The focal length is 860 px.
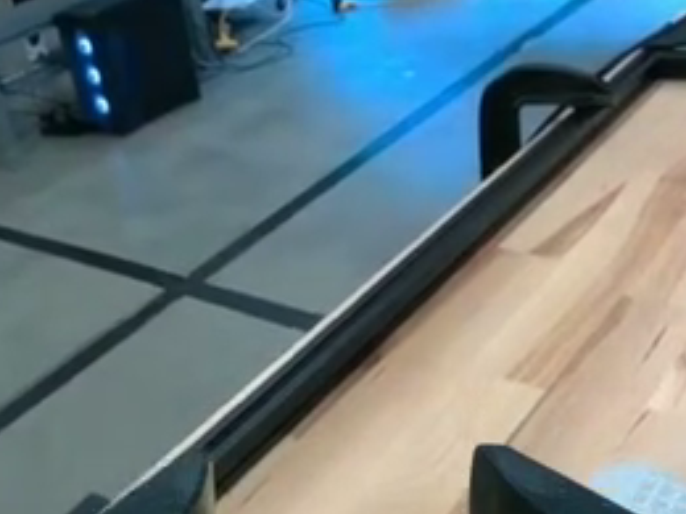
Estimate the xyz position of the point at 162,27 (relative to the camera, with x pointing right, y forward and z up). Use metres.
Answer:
(-0.720, 3.405, 0.899)

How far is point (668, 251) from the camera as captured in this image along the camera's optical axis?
0.519 m

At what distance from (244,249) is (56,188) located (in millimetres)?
1012

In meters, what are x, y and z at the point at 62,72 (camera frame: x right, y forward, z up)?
(-1.187, 3.575, 0.775)

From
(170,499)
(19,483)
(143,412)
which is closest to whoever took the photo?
(170,499)

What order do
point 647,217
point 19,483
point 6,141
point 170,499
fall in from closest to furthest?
point 170,499
point 647,217
point 19,483
point 6,141

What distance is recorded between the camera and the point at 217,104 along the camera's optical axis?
11.638 ft

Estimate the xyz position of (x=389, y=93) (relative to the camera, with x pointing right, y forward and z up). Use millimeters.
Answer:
(161, 3295, 604)

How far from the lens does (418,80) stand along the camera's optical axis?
338.9 cm

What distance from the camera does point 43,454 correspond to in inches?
68.72

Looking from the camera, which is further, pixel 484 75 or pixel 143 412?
pixel 484 75

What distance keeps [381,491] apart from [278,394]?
0.271 ft

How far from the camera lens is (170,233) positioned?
8.489 ft

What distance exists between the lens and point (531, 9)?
3913 millimetres

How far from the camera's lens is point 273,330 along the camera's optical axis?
203.0 cm

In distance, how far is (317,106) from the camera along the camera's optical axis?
3.310 metres

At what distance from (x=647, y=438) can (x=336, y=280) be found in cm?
180.3

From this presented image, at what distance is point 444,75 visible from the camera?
3.365 m

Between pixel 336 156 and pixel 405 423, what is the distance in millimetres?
2496

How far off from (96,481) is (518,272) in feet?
4.440

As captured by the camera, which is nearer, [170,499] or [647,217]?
[170,499]

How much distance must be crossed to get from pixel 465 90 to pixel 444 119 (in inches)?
9.75

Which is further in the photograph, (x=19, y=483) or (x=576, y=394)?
(x=19, y=483)
